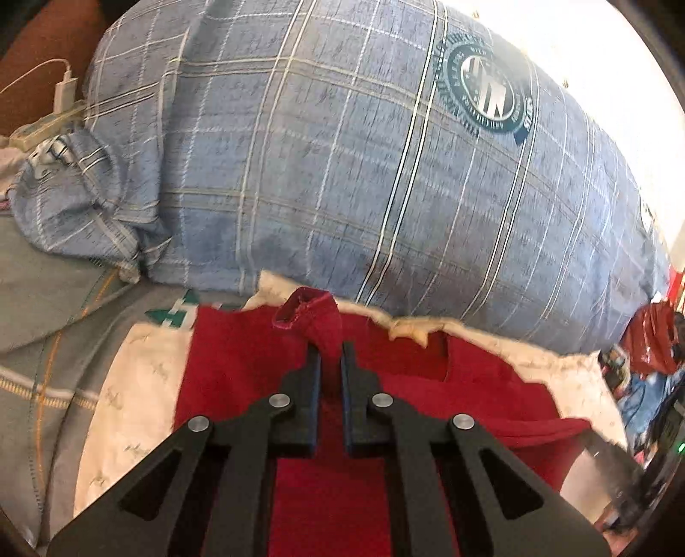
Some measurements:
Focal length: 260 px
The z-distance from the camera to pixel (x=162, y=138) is 20 centimeters.
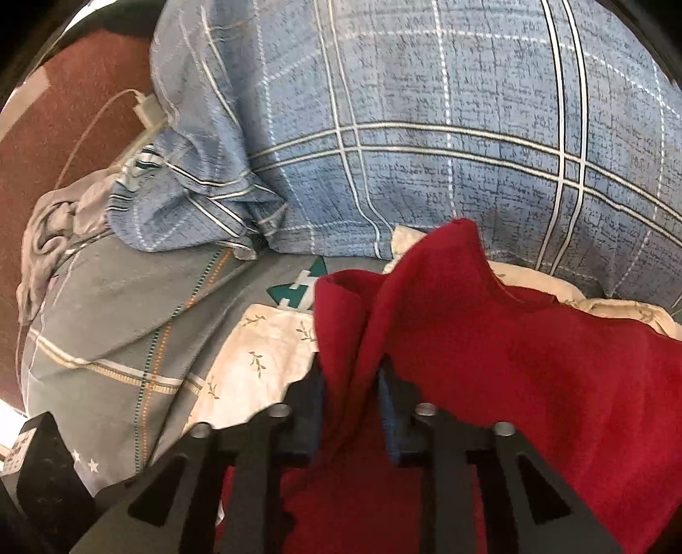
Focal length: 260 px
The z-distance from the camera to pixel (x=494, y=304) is 14 centimeters.
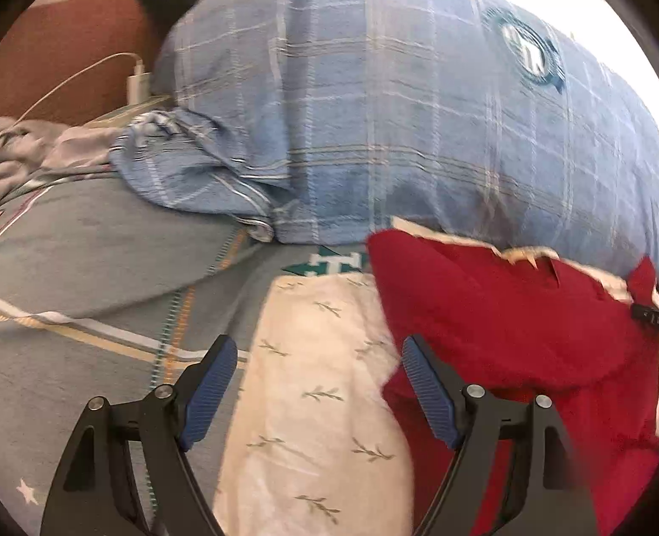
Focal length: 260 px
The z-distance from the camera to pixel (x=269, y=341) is 20 centimeters.
